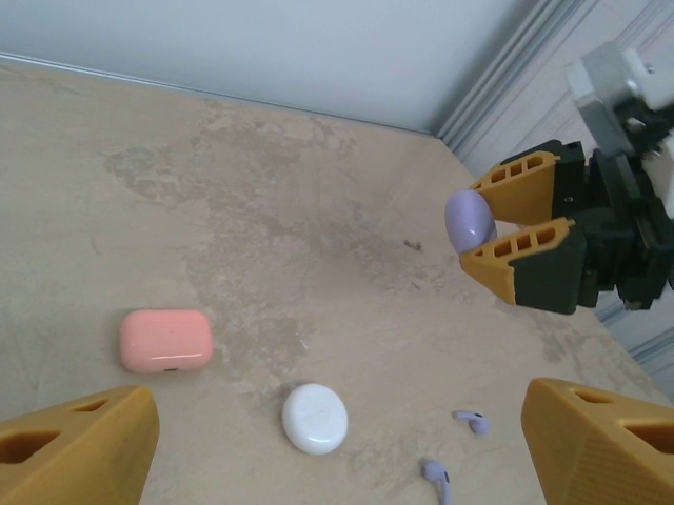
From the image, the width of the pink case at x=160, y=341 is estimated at 5.9 centimeters.
